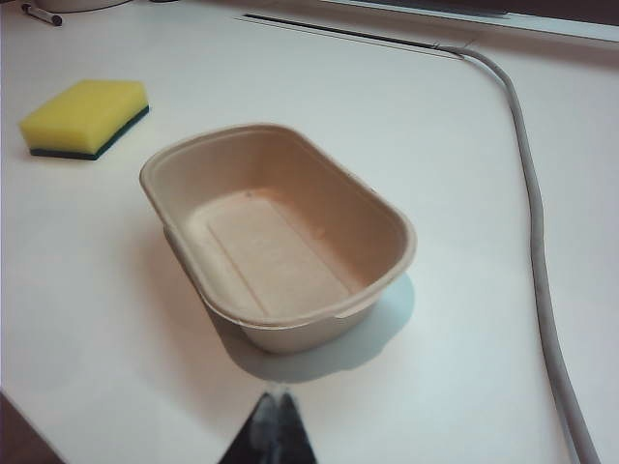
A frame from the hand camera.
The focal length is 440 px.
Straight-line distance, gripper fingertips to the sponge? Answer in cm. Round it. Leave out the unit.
37
